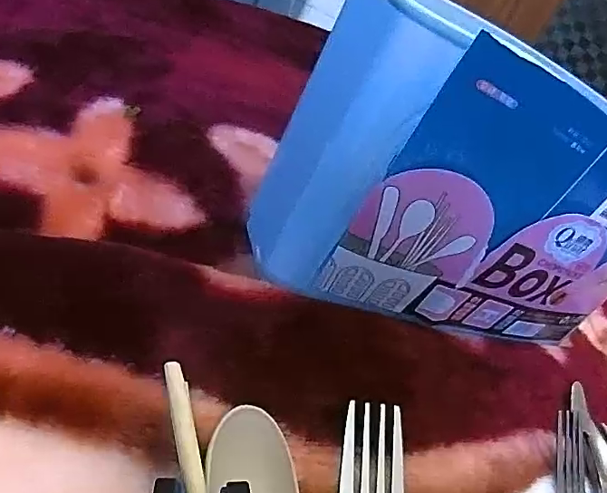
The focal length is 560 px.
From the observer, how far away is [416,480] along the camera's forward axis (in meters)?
0.168

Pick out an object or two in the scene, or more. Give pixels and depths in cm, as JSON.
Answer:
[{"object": "wooden chopstick", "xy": [184, 434], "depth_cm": 12.2}, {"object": "beige spoon", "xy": [254, 466], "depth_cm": 12.7}]

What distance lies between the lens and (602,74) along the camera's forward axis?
4.343ft

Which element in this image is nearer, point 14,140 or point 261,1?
point 14,140

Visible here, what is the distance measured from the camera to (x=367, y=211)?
190 mm

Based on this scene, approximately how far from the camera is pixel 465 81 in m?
0.158

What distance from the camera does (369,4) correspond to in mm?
173

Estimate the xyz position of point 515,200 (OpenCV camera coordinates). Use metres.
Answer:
(0.075, -0.018, 0.188)

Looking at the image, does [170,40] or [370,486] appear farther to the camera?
[170,40]

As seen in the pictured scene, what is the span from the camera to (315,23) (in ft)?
5.071

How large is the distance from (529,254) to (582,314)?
0.291 ft

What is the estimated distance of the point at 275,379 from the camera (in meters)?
0.173

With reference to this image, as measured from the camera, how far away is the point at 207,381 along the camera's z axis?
161 millimetres

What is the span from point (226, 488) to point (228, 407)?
4.7cm

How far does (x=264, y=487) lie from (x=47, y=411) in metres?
0.061

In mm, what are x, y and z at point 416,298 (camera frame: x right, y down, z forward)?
(45, 20, 221)

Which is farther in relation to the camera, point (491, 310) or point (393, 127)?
point (491, 310)

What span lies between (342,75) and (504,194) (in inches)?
2.65
